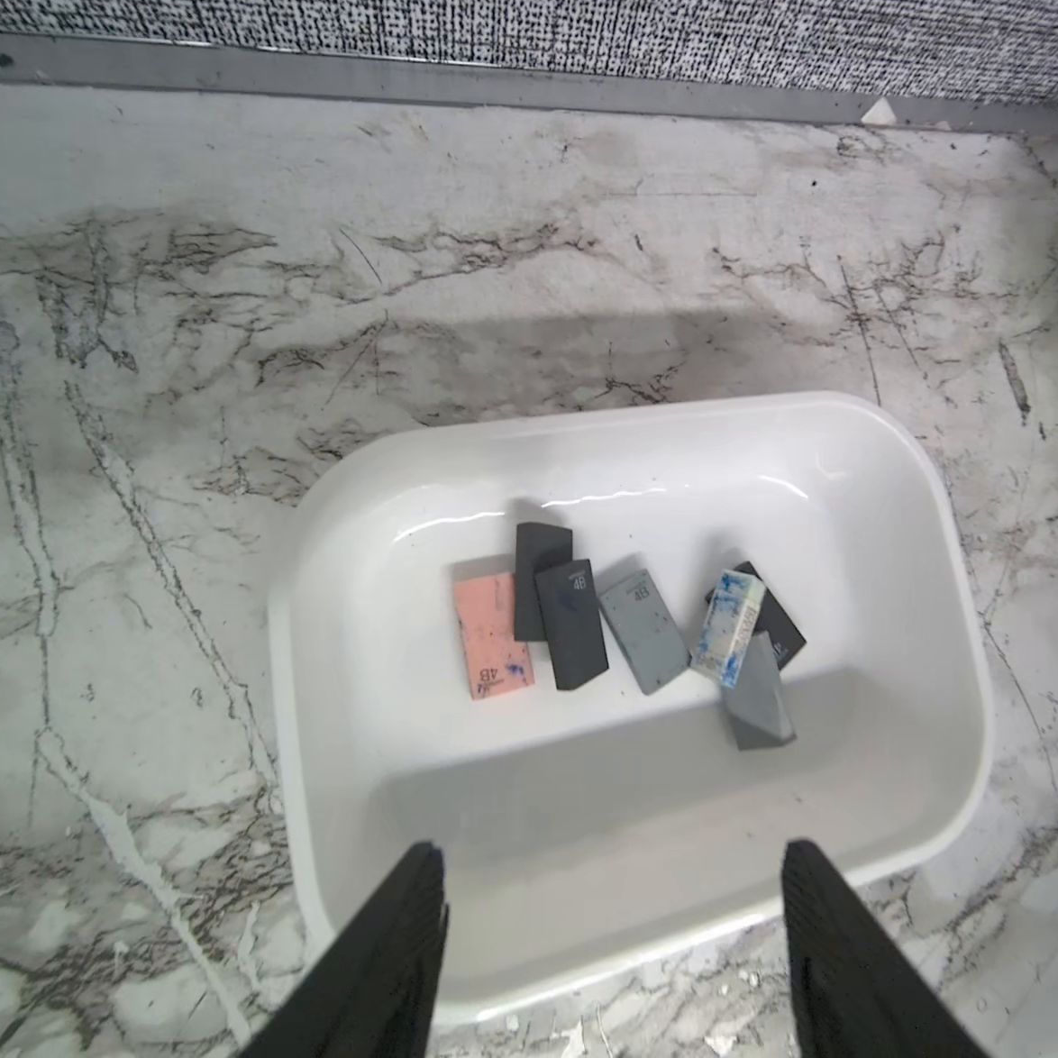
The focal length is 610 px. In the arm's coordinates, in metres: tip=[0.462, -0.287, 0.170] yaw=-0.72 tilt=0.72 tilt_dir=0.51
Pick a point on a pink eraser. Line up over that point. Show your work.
Pink eraser: pixel (497, 658)
Spot straight below the gripper: (497, 743)
Gap right in the image ≈ -0.002 m
Gap up in the image ≈ 0.031 m
Image right, in the arm's axes = (cos(yaw), sin(yaw)) = (cos(-0.72), sin(-0.72)) = (0.752, -0.659)
Image up, in the arm's axes = (-sin(yaw), cos(yaw)) = (0.659, 0.752)
Move = gap right × image right + gap up × image up = -0.002 × (0.752, -0.659) + 0.031 × (0.659, 0.752) = (0.019, 0.025) m
New position = tip + move = (0.462, -0.287) + (0.019, 0.025) = (0.481, -0.262) m
Distance to move = √(0.019² + 0.025²) = 0.031 m
Lined up to begin with (within 0.02 m)? 0.031 ≥ 0.02, so no
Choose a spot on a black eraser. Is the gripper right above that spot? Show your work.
Black eraser: pixel (569, 582)
Spot straight below the gripper: (497, 743)
Gap right in the image ≈ 0.024 m
Gap up in the image ≈ 0.057 m
Image right, in the arm's axes = (cos(yaw), sin(yaw)) = (cos(-0.72), sin(-0.72)) = (0.752, -0.659)
Image up, in the arm's axes = (-sin(yaw), cos(yaw)) = (0.659, 0.752)
Move = gap right × image right + gap up × image up = 0.024 × (0.752, -0.659) + 0.057 × (0.659, 0.752) = (0.056, 0.027) m
New position = tip + move = (0.462, -0.287) + (0.056, 0.027) = (0.518, -0.260) m
Distance to move = √(0.056² + 0.027²) = 0.062 m
Lined up (within 0.02 m)? 0.062 ≥ 0.02, so no
